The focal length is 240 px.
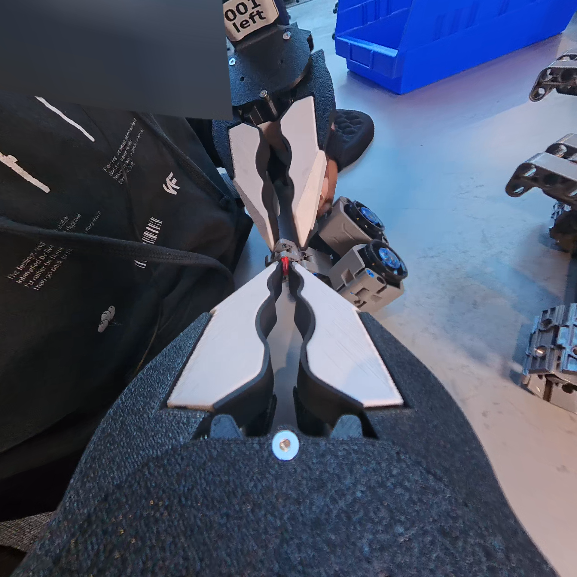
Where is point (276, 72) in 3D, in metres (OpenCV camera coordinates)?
(-0.009, -0.152, 0.170)

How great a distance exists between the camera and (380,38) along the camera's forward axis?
1.488 feet

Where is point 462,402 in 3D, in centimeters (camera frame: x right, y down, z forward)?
(10.0, 6.5, 13.9)

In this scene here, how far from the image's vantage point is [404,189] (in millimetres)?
250

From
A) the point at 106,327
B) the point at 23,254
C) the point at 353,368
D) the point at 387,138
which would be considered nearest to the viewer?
the point at 353,368

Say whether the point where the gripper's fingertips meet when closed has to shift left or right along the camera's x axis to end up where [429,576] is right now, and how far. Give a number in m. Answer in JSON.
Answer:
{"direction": "right", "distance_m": 0.021}

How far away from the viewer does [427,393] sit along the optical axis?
0.218 ft

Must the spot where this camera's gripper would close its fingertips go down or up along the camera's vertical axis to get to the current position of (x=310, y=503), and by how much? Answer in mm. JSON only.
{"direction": "down", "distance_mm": 53}

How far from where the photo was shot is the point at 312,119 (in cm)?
16.2

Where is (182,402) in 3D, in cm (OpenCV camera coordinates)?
(-2.8, 3.0, 6.4)

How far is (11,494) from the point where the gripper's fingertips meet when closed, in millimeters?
256

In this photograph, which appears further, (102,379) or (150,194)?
(150,194)

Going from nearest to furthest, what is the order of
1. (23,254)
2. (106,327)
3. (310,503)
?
(310,503) < (23,254) < (106,327)

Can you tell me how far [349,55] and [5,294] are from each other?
556 mm

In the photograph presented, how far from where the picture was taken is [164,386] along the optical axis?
0.068 metres

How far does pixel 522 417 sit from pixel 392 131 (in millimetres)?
333

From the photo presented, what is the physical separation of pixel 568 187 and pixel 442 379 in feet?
0.359

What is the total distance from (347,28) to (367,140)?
314mm

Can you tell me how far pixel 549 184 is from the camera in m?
0.092

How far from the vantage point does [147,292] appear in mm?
179

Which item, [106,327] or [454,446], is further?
[106,327]

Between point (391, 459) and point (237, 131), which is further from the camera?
point (237, 131)

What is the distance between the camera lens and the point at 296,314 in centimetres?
11.5

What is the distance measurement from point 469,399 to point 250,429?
0.432ft

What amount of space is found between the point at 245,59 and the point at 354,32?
0.421 metres

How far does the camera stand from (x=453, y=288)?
17.8cm

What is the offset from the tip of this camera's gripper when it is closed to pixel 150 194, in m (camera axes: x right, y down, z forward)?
(-0.114, -0.063, 0.047)
